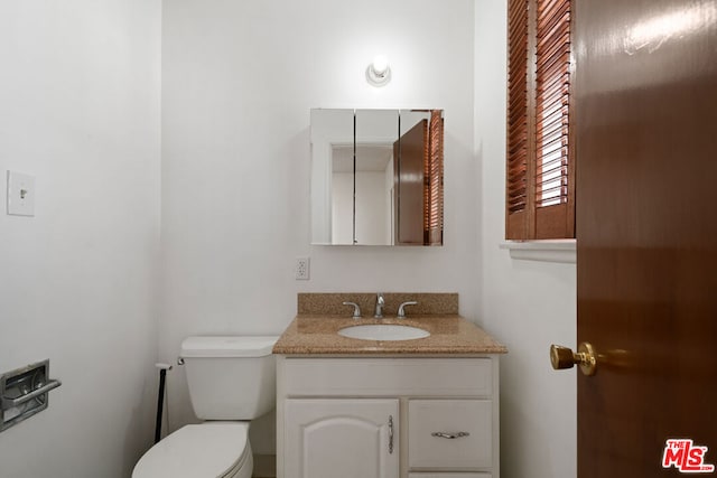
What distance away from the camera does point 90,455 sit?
4.55 feet

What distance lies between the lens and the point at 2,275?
40.8 inches

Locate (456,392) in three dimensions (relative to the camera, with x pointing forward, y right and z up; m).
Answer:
(1.33, 0.35, -0.55)

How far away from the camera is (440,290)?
193 centimetres

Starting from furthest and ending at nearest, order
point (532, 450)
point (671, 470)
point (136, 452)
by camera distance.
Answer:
point (136, 452)
point (532, 450)
point (671, 470)

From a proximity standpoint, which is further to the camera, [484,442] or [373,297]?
[373,297]

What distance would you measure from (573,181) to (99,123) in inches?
64.7

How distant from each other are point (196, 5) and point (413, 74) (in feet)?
3.80

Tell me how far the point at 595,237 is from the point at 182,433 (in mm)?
1617

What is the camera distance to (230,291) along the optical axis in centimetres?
190

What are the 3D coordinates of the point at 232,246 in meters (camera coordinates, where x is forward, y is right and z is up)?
(1.89, -0.64, -0.04)

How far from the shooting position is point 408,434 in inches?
52.0

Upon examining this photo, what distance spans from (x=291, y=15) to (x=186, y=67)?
60cm

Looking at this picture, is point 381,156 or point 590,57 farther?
point 381,156

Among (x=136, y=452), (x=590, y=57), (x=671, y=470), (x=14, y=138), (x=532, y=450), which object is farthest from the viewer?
(x=136, y=452)

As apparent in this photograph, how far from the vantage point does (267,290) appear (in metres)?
1.91

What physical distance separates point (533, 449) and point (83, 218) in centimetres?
181

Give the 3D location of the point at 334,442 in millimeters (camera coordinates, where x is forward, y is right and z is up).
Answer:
(1308, -85, -716)

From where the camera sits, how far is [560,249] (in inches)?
40.3

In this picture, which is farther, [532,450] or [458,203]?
[458,203]

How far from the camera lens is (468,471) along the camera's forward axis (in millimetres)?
1317

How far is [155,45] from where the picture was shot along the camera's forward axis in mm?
1832

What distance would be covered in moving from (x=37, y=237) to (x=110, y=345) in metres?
0.56
